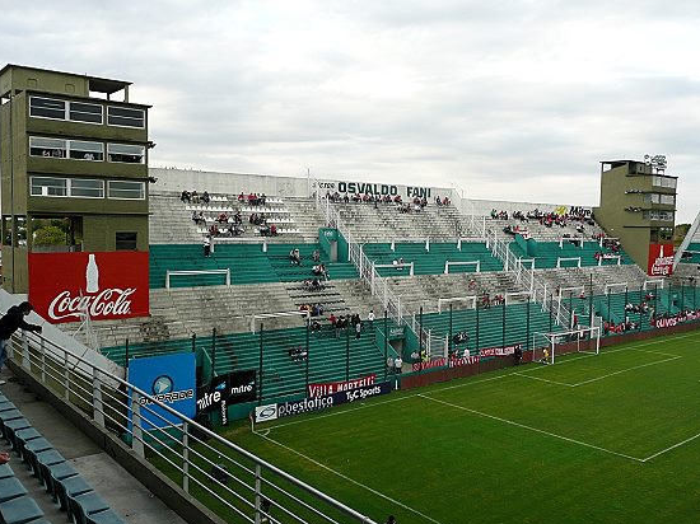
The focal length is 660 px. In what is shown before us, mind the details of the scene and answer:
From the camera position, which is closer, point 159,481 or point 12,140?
point 159,481

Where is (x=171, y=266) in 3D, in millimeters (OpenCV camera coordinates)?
(-10215, 257, 38017)

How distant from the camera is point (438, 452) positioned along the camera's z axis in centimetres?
2433

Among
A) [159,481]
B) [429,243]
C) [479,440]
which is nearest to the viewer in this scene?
[159,481]

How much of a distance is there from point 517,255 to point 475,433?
3563 cm

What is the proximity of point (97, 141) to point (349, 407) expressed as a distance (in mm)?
16711

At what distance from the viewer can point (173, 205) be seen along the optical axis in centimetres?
4474

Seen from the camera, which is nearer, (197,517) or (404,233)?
(197,517)

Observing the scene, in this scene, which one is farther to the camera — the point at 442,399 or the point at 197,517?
the point at 442,399

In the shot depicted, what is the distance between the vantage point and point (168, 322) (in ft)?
109

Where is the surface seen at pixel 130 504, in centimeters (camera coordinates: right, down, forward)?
(-272, 301, 825)

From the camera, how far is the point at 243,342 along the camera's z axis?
33.8m

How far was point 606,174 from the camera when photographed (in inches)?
2966

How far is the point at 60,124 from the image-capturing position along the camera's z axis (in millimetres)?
29165

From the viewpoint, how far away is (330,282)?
43.0 meters

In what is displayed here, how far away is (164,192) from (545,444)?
31016 millimetres

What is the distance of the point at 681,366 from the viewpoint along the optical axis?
41.4 metres

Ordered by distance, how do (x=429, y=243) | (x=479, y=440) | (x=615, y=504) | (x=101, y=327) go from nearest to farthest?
(x=615, y=504)
(x=479, y=440)
(x=101, y=327)
(x=429, y=243)

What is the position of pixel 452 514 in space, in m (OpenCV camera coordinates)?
(2.91, 7.16, 18.77)

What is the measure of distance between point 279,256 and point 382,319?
8210 mm

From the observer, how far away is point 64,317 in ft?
97.5

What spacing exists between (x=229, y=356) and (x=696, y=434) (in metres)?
20.9

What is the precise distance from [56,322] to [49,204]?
5199 millimetres
